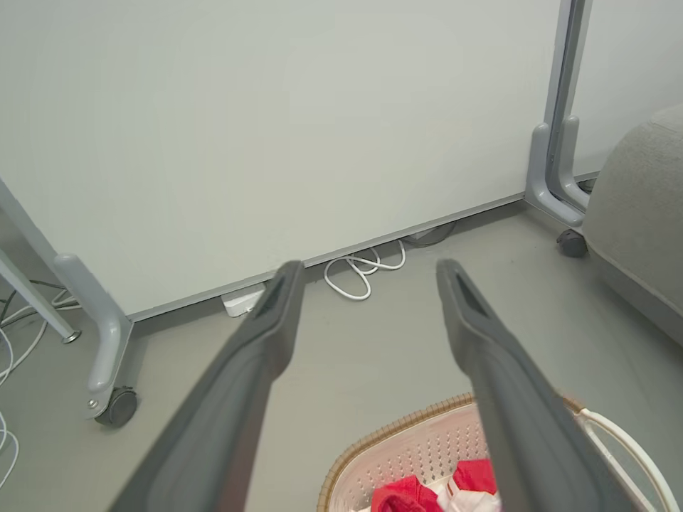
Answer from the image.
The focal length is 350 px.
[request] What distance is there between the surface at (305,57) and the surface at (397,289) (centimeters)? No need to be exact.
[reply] 47 cm
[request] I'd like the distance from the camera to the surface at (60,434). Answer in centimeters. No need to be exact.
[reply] 64 cm
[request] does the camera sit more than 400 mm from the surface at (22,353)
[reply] yes
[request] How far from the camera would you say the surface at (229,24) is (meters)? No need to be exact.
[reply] 0.49 m
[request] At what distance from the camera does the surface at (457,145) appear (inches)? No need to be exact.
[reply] 27 in
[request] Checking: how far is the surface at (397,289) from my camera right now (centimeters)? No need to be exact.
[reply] 74 cm
